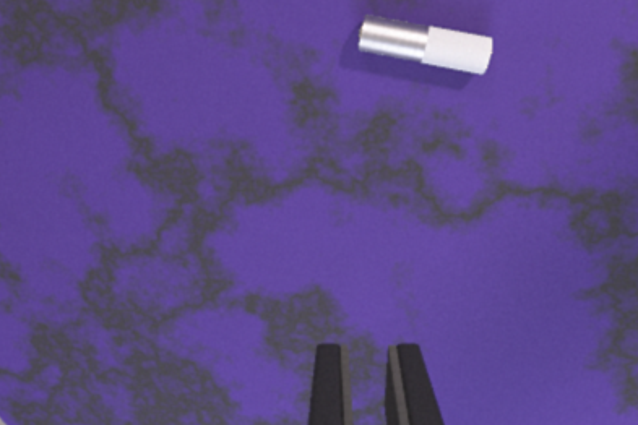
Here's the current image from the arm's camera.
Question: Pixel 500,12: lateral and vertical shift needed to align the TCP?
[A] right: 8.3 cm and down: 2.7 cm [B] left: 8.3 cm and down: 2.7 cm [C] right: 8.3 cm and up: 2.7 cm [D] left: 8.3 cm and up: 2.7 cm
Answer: [C] right: 8.3 cm and up: 2.7 cm

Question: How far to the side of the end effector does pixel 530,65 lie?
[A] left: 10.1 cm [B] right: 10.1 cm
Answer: [B] right: 10.1 cm

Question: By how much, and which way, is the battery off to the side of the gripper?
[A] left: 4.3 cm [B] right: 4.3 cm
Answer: [B] right: 4.3 cm

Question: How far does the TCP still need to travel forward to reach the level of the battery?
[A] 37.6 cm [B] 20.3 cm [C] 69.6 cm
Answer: [B] 20.3 cm

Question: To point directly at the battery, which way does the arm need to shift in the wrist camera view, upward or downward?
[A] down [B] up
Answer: [B] up

